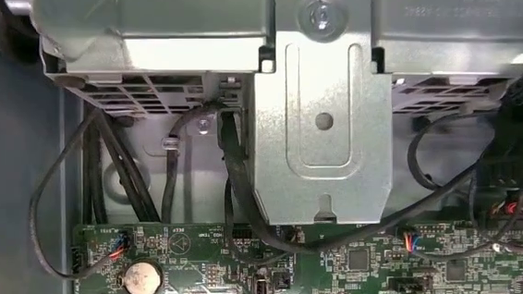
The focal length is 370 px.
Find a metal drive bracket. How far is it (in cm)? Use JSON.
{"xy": [322, 147], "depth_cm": 12.6}
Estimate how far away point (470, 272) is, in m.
0.21
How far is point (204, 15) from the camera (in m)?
0.12
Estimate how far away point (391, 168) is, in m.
0.13
